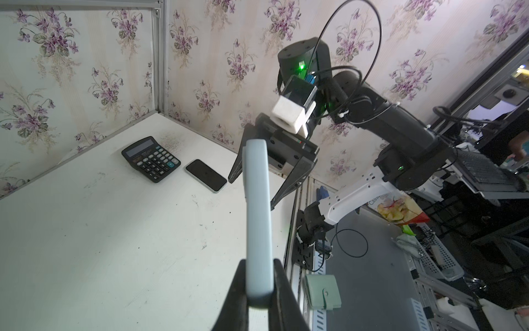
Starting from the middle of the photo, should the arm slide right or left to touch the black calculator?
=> left
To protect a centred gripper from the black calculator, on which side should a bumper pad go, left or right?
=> left
